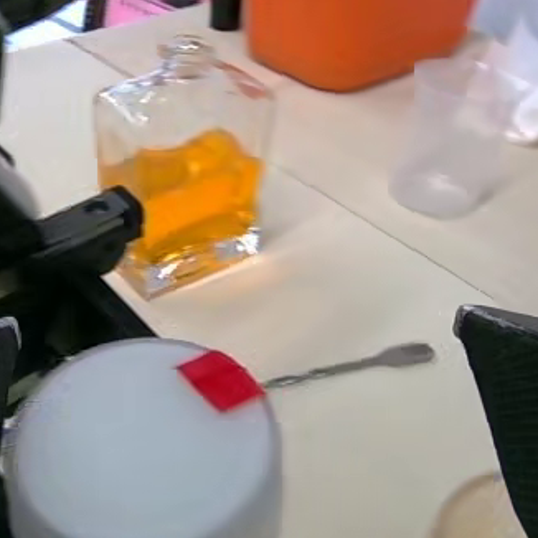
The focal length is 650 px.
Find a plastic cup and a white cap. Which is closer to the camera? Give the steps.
Plastic cup: at (449, 170), depth ≈ 45.0 cm
White cap: at (146, 489), depth ≈ 7.7 cm
Compare the depths: 7.7 < 45.0
Closer: white cap
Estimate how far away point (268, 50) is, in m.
0.636
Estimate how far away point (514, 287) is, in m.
0.410
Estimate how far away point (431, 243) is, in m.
0.444
